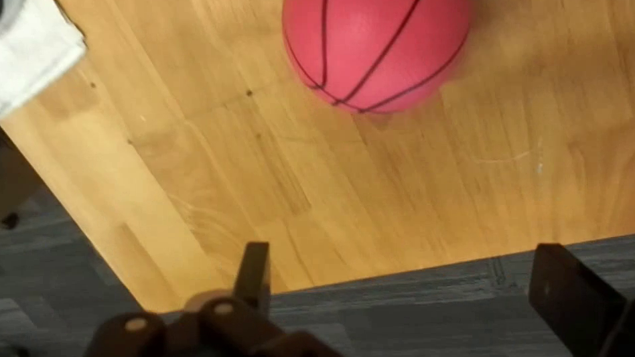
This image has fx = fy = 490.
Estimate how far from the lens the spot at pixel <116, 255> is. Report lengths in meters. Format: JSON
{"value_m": 0.617}
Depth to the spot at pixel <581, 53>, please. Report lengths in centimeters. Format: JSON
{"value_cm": 34.7}
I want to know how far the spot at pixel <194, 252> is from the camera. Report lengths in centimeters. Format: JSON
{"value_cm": 57.6}
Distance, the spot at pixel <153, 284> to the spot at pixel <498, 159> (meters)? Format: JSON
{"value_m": 0.454}
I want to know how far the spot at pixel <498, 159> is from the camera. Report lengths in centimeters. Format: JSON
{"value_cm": 40.7}
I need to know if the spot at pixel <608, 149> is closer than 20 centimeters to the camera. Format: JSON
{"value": false}
